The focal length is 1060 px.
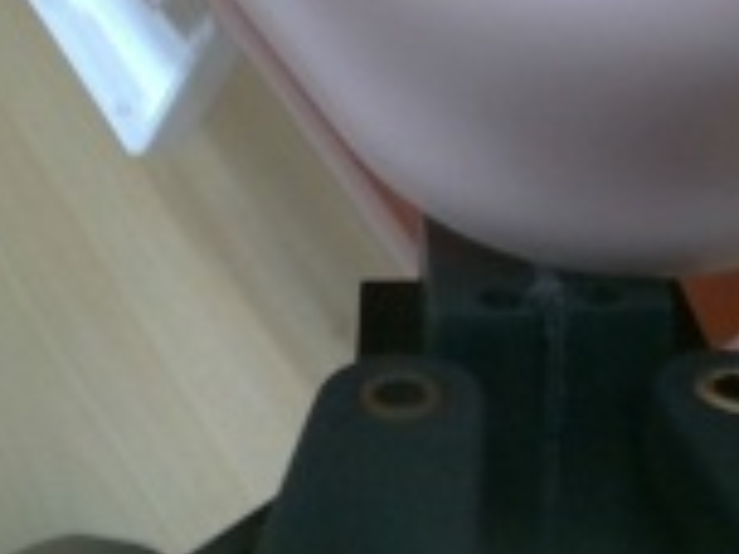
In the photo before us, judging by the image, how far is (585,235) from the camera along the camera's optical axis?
87 mm

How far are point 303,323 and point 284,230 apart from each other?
25 mm

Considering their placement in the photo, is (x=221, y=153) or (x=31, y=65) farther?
(x=31, y=65)

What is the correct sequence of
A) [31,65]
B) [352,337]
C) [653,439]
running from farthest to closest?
[31,65]
[352,337]
[653,439]

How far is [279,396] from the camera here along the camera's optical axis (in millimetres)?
268

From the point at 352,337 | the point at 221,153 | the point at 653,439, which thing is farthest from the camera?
the point at 221,153

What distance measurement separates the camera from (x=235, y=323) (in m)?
0.276

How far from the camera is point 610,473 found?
0.280ft

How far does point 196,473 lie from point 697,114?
215 millimetres

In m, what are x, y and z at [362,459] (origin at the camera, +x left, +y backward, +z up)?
(0.000, -0.070, -0.012)

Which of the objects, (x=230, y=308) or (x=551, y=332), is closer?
(x=551, y=332)

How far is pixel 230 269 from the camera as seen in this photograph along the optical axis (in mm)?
279

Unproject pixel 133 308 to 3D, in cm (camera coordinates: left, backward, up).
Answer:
(6.2, -28.6, -0.8)

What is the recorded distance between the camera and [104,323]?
0.944 ft

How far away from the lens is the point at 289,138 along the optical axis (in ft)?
0.914

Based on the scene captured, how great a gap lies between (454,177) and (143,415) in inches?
8.11

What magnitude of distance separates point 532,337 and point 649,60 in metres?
0.024

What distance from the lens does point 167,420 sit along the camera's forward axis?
0.908ft

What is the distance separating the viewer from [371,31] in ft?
0.276

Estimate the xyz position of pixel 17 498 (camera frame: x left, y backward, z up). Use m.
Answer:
(0.091, -0.286, -0.057)

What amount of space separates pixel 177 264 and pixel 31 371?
5.0 centimetres

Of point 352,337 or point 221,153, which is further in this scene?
point 221,153
